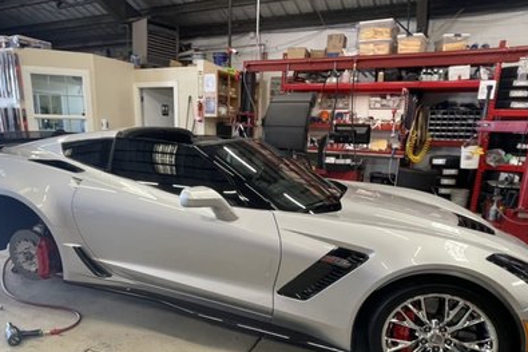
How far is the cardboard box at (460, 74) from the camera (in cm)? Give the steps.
Opposite edges: (447, 73), (470, 72)
Physical span ≈ 32.0 cm
Span in the image = √((470 - 447)² + (73 - 72)²) = 23 px
Focal length ≈ 380 px
Depth = focal length · physical span / span in the image = 380 · 32.0 / 23 = 528.7 cm
